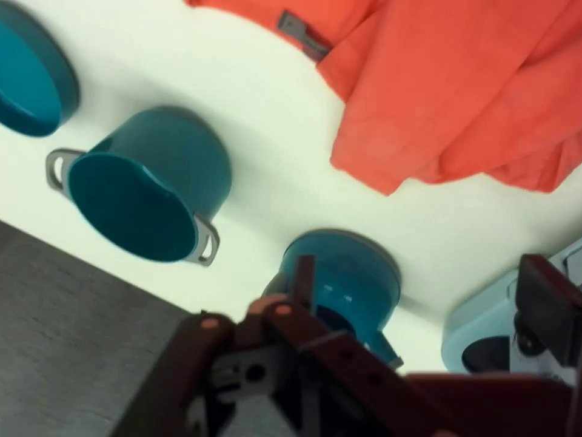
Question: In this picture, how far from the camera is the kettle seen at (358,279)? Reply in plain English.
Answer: Maybe 40.0 cm.

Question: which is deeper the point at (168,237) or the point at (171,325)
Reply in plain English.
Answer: The point at (171,325) is further away.

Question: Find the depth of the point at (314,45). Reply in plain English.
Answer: The camera is 30.5 cm from the point at (314,45).

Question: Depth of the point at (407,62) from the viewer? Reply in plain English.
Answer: It's roughly 26.6 cm from the lens.

